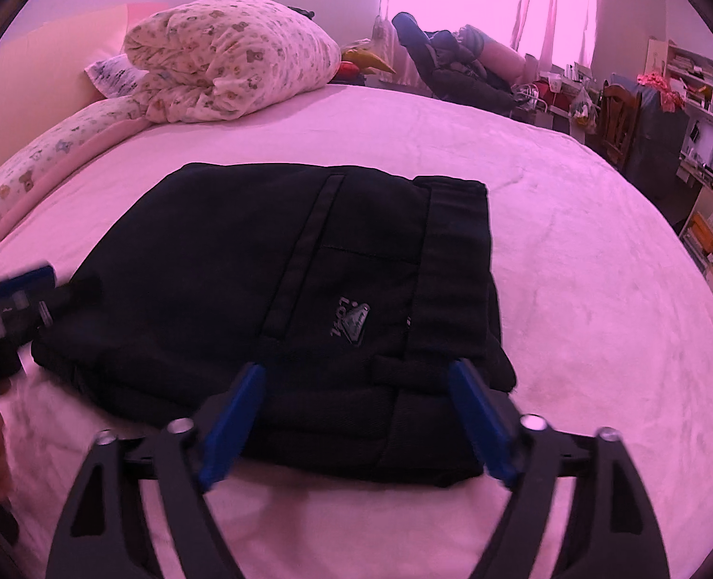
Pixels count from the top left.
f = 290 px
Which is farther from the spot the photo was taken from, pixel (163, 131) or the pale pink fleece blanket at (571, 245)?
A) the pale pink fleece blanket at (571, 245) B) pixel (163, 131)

B) pixel (163, 131)

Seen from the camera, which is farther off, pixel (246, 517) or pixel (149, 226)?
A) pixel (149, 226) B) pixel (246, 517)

A) pixel (149, 226)

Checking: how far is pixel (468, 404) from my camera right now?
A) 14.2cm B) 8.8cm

B) 8.8cm

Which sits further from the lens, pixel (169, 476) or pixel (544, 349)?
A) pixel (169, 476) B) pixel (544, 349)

B) pixel (544, 349)

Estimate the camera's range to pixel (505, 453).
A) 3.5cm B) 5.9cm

B) 5.9cm

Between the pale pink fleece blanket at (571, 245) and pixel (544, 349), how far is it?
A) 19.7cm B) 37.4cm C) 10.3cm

A) 19.7cm

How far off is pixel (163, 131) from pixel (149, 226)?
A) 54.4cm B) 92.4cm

A) 54.4cm

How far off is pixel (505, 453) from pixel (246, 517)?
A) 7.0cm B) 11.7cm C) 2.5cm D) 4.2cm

B) 11.7cm

